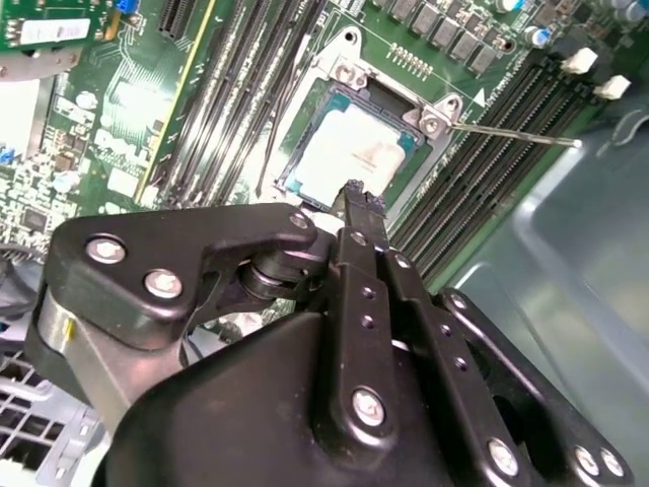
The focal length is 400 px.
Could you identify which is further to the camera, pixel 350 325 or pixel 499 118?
pixel 499 118

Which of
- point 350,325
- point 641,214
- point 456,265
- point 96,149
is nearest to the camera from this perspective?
point 350,325

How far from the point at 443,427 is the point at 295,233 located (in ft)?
0.188

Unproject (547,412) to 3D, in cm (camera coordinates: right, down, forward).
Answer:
(5.0, 3.8, 8.9)

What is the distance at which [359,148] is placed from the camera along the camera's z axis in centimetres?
18.9

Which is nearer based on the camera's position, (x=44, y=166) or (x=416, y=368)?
(x=416, y=368)

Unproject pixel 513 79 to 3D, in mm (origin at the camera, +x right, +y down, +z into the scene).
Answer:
(87, -73, 181)

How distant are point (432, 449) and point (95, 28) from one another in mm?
177

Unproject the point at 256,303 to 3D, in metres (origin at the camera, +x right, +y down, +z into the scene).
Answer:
(-0.018, 0.017, 0.108)

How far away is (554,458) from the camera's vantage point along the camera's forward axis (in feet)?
0.265

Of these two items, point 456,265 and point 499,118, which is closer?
point 499,118

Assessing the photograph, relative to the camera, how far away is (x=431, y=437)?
7.2 centimetres

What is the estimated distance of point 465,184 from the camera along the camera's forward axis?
20.4 centimetres

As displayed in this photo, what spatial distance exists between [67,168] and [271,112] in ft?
0.352

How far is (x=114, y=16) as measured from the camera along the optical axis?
0.517 ft

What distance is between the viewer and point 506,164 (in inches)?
7.87

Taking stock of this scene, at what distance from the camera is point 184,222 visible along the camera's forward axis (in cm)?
8.8

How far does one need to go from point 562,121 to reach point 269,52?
0.457ft

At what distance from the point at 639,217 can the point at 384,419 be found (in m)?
0.150

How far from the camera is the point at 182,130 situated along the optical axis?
0.187 meters

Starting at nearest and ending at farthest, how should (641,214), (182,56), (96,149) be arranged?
(641,214) < (182,56) < (96,149)

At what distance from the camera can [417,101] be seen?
0.181 m

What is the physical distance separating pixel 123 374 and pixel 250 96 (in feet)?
0.483
